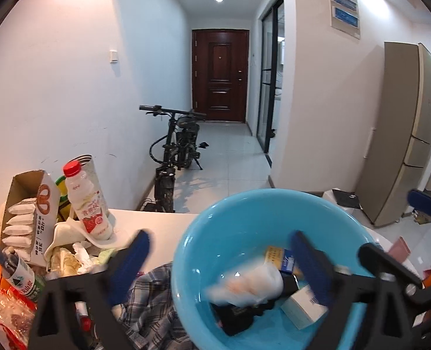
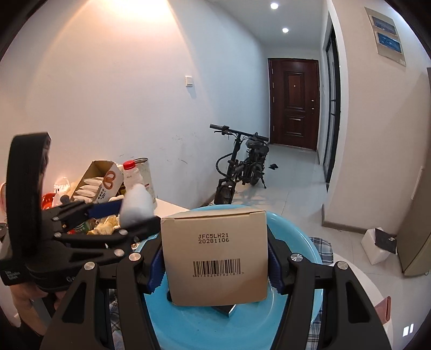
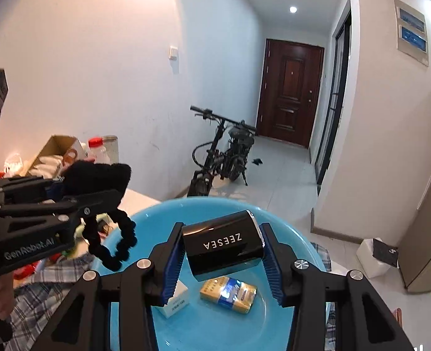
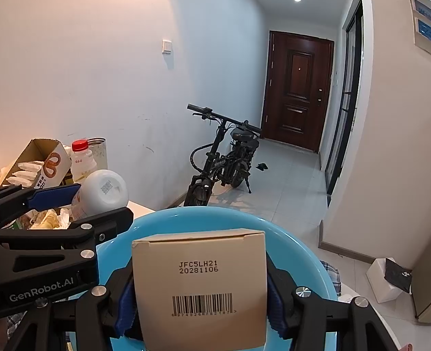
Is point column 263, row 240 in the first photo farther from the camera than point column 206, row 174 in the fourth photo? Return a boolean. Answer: false
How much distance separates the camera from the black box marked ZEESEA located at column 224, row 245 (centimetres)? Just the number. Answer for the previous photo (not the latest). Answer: 9.2
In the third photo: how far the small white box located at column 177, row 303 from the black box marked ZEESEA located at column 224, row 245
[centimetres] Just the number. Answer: 21.1
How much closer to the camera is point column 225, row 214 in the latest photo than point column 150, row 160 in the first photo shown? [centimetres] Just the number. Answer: 143.3
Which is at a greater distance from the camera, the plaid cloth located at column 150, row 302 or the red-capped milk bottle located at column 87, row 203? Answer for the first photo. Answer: red-capped milk bottle
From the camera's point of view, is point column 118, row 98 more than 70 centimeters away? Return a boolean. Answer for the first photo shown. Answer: true
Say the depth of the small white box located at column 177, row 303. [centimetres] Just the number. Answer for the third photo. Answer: 22.9
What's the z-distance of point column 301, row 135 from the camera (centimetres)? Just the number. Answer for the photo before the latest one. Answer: 354.2
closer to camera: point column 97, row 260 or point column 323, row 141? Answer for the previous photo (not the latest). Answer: point column 97, row 260
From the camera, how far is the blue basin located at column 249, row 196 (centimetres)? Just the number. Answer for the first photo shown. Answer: 29.8
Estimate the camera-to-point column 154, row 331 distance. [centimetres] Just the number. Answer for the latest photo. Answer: 6.6
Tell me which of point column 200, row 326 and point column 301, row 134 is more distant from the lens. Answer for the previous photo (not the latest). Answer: point column 301, row 134
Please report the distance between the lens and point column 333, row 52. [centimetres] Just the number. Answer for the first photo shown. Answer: 93.1
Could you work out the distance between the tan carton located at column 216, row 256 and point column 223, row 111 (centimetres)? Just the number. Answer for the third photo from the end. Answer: 184.5
